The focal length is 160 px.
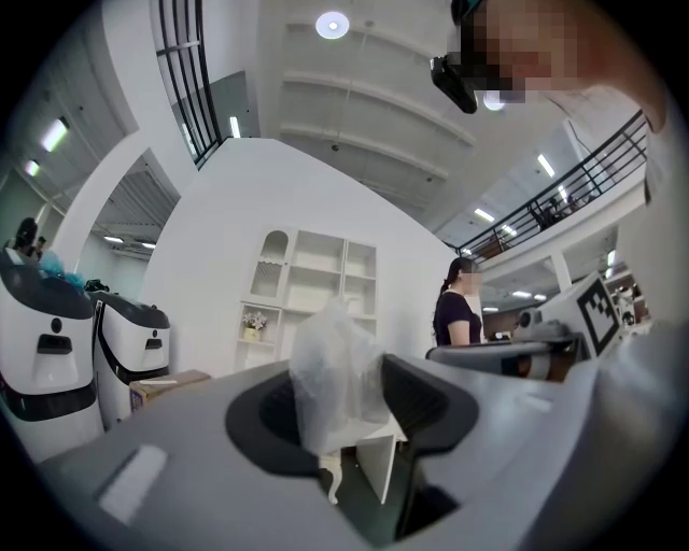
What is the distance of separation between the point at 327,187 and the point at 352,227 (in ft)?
2.084

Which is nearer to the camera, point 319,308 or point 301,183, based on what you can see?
point 319,308

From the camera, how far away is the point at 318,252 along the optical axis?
4.951ft

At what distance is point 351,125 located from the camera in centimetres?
364.2

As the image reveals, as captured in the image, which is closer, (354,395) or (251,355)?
(354,395)

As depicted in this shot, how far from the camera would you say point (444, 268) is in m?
1.885

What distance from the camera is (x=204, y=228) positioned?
1.289 metres

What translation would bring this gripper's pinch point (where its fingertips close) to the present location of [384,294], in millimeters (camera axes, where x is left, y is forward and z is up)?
(-353, 1421, -131)

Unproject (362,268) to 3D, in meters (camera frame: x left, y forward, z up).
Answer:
(-0.145, 1.565, 0.066)

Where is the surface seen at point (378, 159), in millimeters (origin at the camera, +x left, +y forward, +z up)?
(-956, 4332, 3558)

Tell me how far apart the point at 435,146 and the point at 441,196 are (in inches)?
67.49

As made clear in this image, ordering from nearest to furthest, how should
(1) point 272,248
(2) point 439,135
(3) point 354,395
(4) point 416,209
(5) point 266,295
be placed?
1. (3) point 354,395
2. (5) point 266,295
3. (1) point 272,248
4. (2) point 439,135
5. (4) point 416,209

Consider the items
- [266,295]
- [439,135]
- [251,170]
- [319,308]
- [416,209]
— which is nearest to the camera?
[266,295]

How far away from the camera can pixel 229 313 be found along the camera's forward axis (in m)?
1.131

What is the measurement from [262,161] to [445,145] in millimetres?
5219

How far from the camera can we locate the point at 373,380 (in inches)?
4.01

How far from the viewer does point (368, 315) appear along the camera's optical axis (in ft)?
3.898

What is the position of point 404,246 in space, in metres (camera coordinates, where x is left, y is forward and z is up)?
(-0.658, 1.804, 0.328)

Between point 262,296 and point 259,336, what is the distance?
294 mm

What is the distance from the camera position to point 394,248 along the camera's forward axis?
69.21 inches

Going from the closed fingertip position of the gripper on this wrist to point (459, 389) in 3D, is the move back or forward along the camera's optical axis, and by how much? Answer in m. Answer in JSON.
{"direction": "back", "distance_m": 0.055}

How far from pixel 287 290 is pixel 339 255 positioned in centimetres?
56.7

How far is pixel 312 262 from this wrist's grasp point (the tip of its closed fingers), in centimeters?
141.0

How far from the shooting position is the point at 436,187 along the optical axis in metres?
4.891

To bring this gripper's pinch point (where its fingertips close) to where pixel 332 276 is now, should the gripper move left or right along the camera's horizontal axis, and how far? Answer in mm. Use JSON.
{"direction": "left", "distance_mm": 130}

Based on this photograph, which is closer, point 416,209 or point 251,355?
point 251,355

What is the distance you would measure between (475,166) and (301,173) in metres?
5.206
